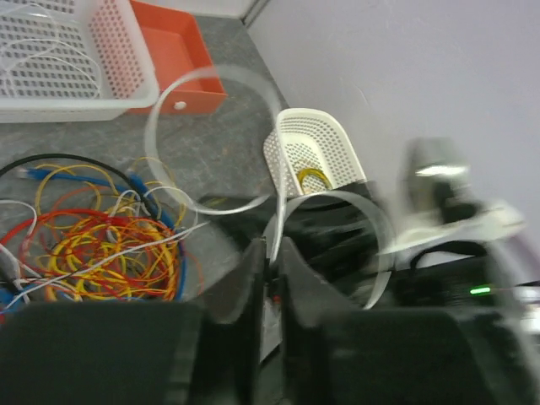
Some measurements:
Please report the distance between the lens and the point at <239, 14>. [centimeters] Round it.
87 centimeters
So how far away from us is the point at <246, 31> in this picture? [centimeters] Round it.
86 centimeters
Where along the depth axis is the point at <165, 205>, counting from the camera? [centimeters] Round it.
55 centimeters
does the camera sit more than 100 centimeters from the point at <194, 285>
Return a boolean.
false
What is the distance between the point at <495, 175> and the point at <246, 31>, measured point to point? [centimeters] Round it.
68 centimeters
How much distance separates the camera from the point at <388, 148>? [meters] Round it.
0.78 meters
